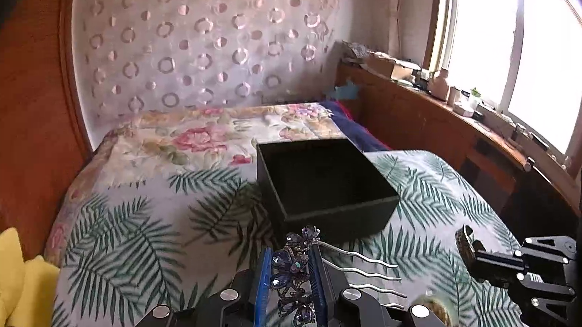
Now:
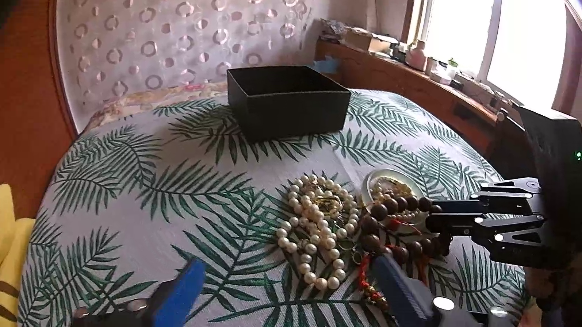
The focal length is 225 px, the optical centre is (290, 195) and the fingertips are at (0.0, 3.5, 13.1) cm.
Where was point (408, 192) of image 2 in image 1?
[442, 316]
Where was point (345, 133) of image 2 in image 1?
[387, 234]
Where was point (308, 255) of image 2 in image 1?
out of view
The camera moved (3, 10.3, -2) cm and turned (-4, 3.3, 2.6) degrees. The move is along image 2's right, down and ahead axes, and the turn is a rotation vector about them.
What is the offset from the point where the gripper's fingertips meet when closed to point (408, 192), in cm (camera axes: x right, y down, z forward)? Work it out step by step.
Match in image 1: (442, 316)
Lens distortion: too large to triangulate
Estimated depth ≈ 19.7 cm
Right of the camera ≈ 11.4 cm
Down from the camera ≈ -0.3 cm
From the fingertips = (right, down, depth) - fingertips = (11.4, -0.3, 19.7) - (0.0, 3.5, 13.1) = (11.4, -3.8, 6.6) cm
Between the fingers? no
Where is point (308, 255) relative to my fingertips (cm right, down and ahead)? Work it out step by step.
Match in image 1: out of view, so can't triangulate
Estimated depth ≈ 14.7 cm
Right of the camera = (x - centre x) · depth / focal length = (308 - 290) · 14.7 / 225 = 1.2 cm
Down from the camera = (y - centre y) · depth / focal length = (255 - 195) · 14.7 / 225 = 3.9 cm
From the fingertips = (right, down, depth) - fingertips = (1.2, 3.9, 14.7) - (0.0, 3.5, 13.1) = (1.2, 0.4, 1.6) cm
Between the fingers? maybe
